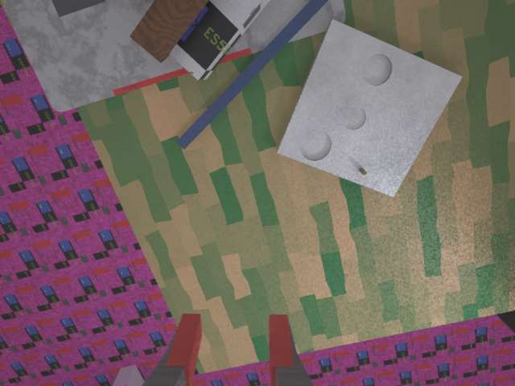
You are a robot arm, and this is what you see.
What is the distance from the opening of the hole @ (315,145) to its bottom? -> 5 mm.
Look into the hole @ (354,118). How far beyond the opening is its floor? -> 3 mm.
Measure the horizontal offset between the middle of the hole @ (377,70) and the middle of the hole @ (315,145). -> 102 mm.
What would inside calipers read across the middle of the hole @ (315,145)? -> 37 mm.
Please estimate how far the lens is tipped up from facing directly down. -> 21°.
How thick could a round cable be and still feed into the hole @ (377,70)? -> 32 mm.
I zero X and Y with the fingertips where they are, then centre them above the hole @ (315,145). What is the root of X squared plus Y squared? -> 83 mm.
